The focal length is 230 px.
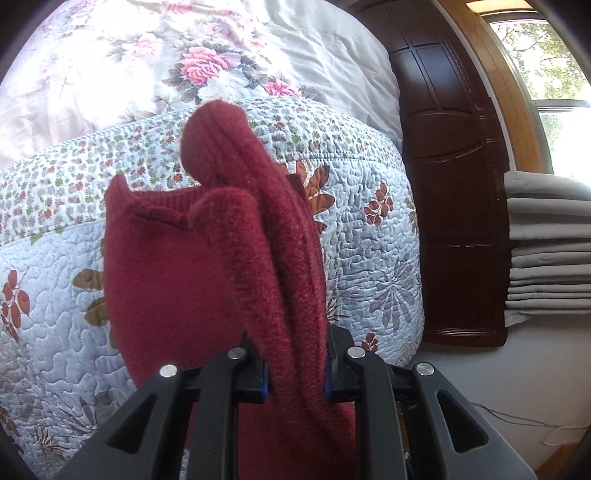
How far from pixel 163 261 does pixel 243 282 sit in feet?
0.413

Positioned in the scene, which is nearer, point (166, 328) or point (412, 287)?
point (166, 328)

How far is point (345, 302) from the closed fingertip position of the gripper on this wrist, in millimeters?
336

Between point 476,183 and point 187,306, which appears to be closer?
point 187,306

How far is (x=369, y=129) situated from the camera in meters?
0.434

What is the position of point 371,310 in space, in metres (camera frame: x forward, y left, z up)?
(0.452, -0.159, -0.124)

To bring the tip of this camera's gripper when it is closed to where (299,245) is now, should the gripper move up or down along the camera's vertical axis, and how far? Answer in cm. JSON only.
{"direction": "up", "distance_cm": 3.7}

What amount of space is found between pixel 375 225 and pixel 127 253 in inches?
15.41

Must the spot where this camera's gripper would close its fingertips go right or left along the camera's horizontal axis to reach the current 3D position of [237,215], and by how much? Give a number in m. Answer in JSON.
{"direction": "left", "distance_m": 0.020}

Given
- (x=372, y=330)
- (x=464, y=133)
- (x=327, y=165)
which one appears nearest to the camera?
(x=327, y=165)

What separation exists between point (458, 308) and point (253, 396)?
1021 millimetres

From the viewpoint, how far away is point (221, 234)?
3.09 inches

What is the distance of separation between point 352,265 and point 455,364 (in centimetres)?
112.5

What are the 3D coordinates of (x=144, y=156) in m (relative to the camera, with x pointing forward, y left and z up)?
(0.249, 0.214, 0.136)

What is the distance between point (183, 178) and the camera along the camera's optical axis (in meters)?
0.259

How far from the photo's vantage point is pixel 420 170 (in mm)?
765

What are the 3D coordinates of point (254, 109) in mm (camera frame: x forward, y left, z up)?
(292, 62, 216)

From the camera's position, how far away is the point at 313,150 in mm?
320

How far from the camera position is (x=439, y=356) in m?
1.001

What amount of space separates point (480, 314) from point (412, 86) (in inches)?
39.47

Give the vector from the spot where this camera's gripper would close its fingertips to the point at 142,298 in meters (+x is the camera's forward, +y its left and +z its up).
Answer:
(0.018, 0.122, -0.003)

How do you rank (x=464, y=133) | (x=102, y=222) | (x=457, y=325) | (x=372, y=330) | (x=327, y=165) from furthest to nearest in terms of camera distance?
(x=457, y=325) → (x=464, y=133) → (x=372, y=330) → (x=327, y=165) → (x=102, y=222)

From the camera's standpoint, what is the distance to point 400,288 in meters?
0.483

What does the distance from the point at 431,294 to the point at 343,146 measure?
2.637 feet

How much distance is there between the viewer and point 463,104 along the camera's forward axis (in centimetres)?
56.3

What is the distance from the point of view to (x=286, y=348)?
3.04 inches

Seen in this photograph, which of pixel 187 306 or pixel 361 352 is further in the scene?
pixel 187 306
